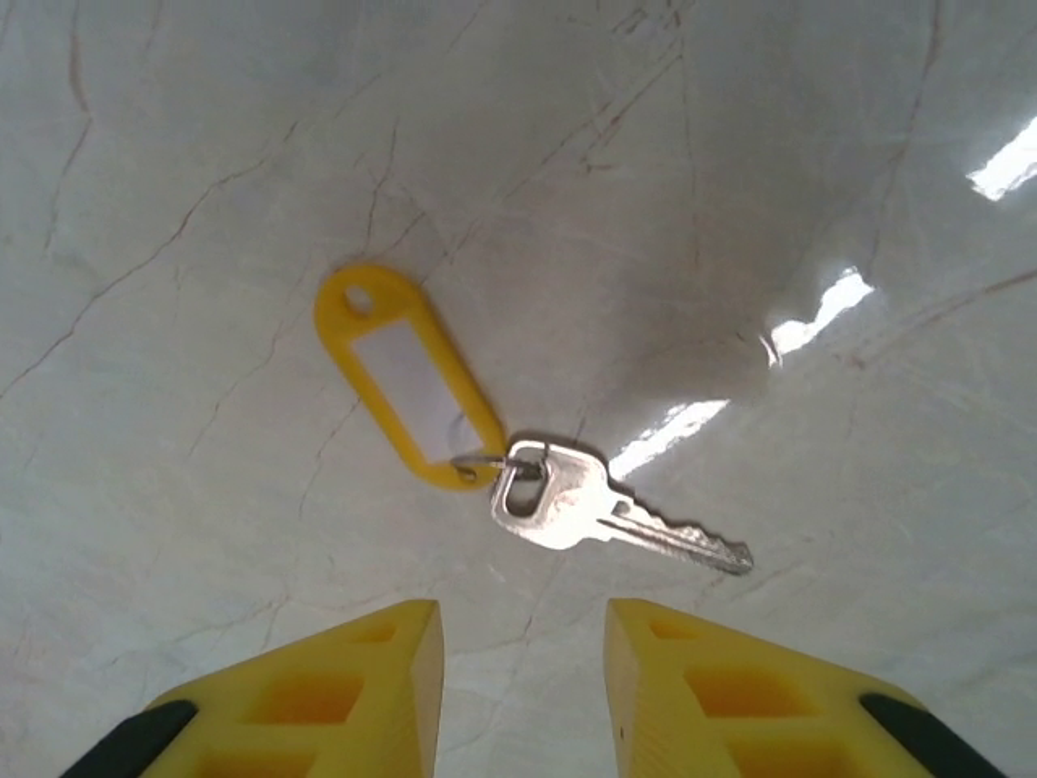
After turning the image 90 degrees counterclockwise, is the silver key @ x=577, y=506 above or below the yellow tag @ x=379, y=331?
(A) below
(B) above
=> (B)
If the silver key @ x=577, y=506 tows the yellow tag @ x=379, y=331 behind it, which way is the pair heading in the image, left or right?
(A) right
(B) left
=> (A)
